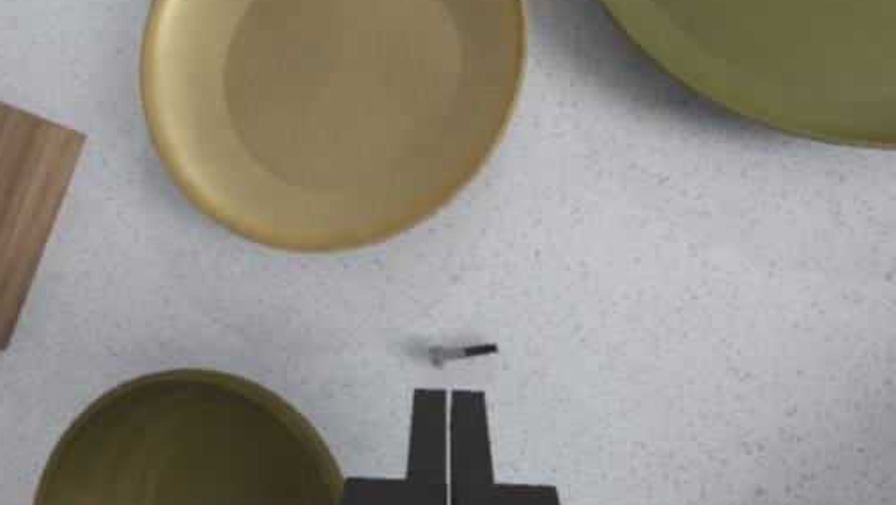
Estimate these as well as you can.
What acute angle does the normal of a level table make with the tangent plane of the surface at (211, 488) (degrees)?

90

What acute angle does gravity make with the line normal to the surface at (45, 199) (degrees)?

90

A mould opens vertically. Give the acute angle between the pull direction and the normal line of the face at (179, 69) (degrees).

30

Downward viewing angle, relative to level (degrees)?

82

